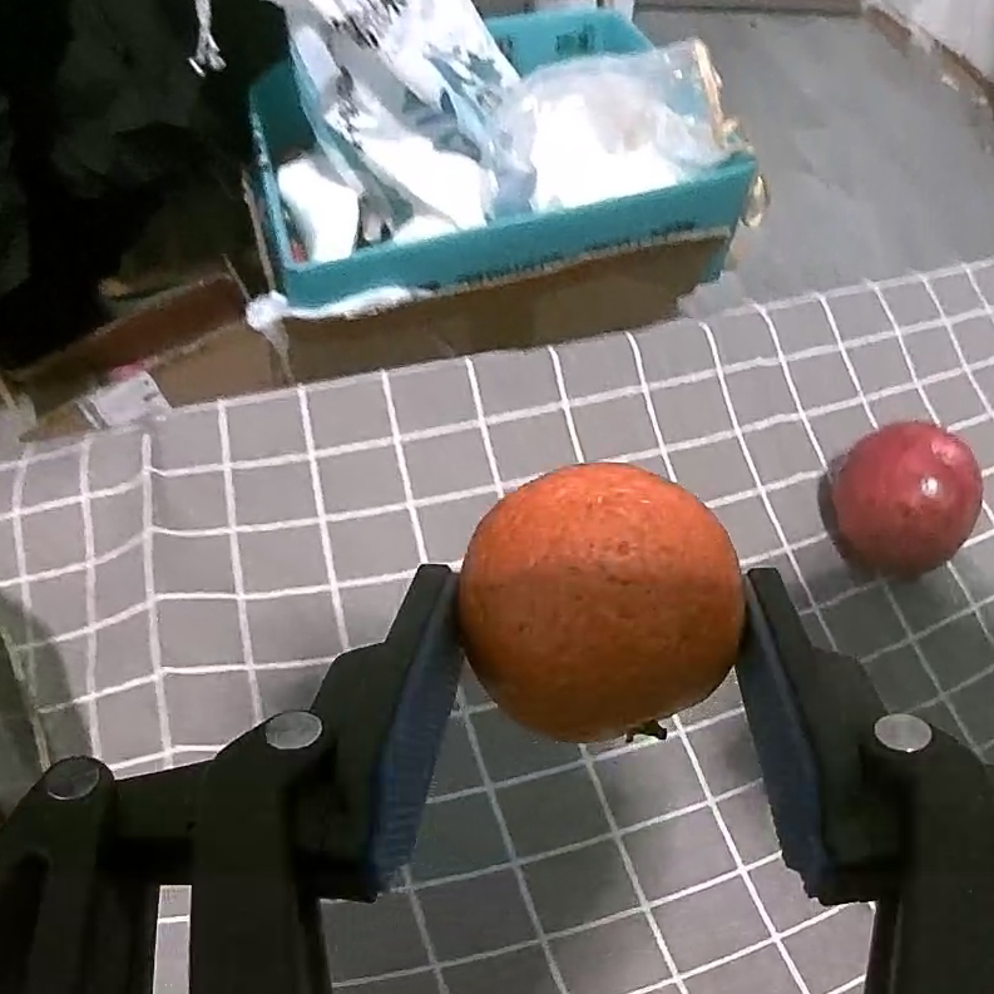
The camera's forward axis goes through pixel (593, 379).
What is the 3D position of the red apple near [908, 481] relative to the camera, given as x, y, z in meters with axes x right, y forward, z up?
[0.138, 0.315, -0.042]
